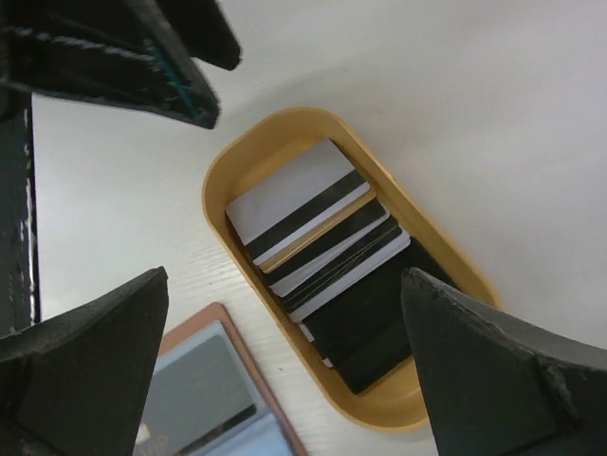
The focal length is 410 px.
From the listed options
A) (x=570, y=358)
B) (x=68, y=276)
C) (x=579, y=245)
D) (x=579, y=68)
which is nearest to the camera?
(x=570, y=358)

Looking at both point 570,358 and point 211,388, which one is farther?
point 211,388

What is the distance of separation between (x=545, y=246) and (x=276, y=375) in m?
0.18

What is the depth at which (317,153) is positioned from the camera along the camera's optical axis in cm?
27.5

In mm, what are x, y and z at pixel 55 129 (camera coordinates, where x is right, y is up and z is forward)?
(-214, 85, 344)

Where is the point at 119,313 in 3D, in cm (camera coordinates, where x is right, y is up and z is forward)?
(-4.8, -2.2, 10.4)

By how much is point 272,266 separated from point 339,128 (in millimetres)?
94

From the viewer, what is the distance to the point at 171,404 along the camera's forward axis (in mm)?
261

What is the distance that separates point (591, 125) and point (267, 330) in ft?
0.79

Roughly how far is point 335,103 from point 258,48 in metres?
0.08

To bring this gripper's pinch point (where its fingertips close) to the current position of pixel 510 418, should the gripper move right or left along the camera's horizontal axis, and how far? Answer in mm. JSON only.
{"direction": "right", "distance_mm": 46}

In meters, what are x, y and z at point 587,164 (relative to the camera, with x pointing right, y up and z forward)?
(0.173, 0.038, 0.255)

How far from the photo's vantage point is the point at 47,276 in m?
0.31

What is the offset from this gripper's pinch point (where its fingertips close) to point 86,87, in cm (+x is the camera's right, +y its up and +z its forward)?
(-8.1, 7.4, 1.3)

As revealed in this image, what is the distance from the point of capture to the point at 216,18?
20.6cm

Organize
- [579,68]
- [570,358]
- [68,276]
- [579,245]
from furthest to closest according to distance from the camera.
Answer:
[68,276] → [579,68] → [579,245] → [570,358]

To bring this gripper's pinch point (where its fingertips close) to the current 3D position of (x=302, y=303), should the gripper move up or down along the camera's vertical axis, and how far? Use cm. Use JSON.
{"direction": "down", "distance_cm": 2.8}

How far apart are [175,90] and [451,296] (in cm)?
13.1

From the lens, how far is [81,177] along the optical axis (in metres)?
0.33

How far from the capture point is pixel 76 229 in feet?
1.03

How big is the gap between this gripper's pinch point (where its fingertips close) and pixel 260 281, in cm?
11.1

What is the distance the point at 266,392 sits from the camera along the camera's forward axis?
25.3 cm

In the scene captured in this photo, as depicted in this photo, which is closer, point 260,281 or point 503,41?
point 260,281

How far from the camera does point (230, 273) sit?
0.28m

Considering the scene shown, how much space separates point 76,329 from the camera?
3.43 inches

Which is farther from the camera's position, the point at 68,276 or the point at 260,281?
the point at 68,276

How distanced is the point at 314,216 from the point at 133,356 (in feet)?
0.52
